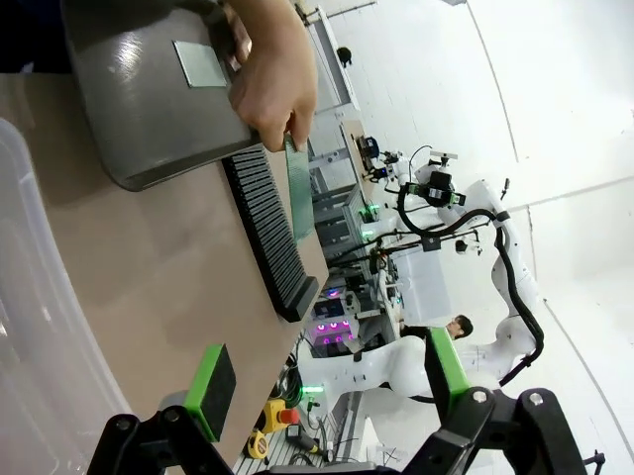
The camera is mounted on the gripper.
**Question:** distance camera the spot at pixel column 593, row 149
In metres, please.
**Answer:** Close to 3.53 m.

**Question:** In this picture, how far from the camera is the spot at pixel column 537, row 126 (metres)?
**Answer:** The spot at pixel column 537, row 126 sits about 3.66 m away.

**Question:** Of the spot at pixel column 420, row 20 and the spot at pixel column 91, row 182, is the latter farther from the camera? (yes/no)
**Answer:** no

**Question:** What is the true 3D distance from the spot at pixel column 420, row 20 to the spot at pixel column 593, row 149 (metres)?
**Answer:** Best guess: 2.75 m.

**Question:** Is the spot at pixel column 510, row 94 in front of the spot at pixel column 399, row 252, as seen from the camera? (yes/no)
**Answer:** no

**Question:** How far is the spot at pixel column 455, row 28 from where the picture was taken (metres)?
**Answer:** It's roughly 3.50 m from the lens.

